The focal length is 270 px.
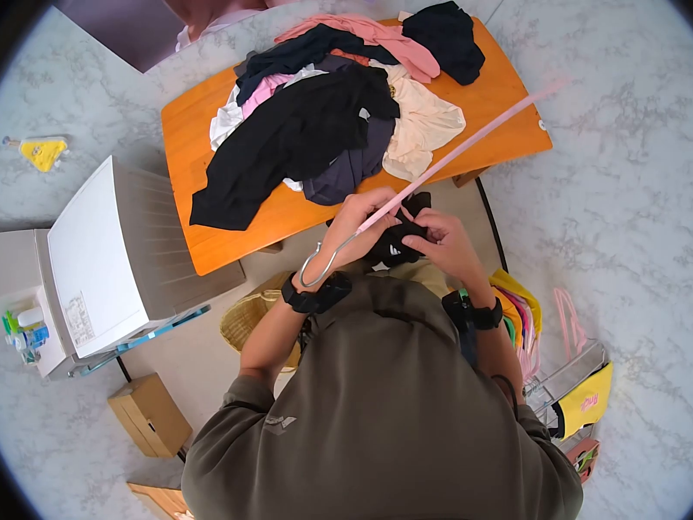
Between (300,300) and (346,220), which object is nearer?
(346,220)

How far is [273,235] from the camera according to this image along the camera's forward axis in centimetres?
63.7

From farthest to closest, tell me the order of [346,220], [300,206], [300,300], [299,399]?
1. [300,206]
2. [300,300]
3. [346,220]
4. [299,399]

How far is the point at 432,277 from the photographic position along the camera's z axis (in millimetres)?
617

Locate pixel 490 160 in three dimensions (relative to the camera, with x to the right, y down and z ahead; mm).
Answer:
(417, -297, 661)

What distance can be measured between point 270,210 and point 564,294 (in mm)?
1012

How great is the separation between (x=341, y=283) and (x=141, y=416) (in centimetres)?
163.7

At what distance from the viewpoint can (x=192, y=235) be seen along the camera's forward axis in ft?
2.114

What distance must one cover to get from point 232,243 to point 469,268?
0.559m

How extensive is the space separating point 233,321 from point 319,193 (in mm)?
697

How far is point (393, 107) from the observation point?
22.16 inches

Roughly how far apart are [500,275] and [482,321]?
760 millimetres

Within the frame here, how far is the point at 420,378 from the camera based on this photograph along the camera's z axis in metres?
0.241

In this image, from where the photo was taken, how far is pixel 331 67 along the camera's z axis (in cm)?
55.8

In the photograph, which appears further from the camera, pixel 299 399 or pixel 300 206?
pixel 300 206

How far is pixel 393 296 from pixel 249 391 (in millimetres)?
273

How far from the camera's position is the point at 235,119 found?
1.801 feet

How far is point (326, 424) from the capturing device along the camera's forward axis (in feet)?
0.627

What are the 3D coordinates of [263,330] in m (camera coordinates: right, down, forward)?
(-0.118, 0.099, 0.356)

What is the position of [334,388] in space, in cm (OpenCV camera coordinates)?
(-1.3, 12.3, 23.4)

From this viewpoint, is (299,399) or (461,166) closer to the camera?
(299,399)

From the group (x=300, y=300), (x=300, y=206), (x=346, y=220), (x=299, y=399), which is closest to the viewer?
(x=299, y=399)

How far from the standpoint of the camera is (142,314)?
0.570 meters
